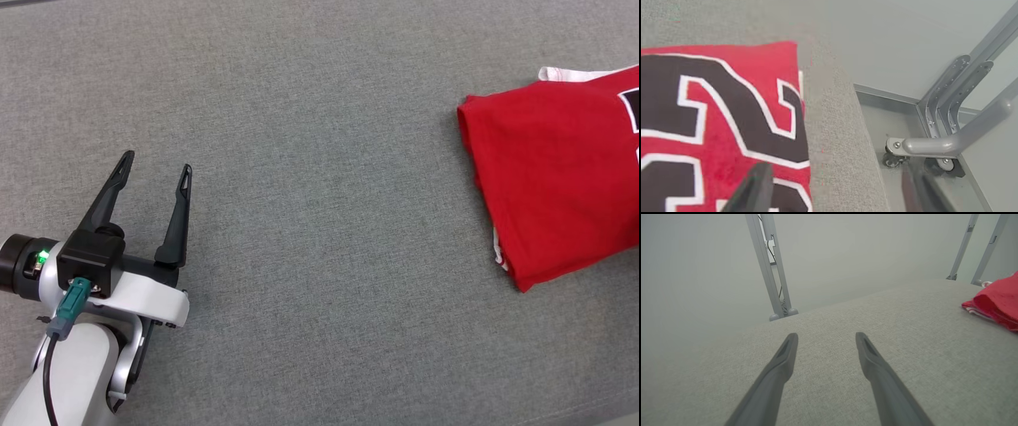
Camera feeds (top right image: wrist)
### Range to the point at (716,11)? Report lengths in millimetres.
approx. 316 mm

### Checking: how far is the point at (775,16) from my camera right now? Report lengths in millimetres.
approx. 352 mm

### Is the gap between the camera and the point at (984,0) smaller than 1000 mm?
yes

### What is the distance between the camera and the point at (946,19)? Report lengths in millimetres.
approx. 712 mm

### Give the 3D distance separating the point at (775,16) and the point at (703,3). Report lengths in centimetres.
approx. 6.9 cm

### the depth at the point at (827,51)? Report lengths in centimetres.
approx. 34.4 cm

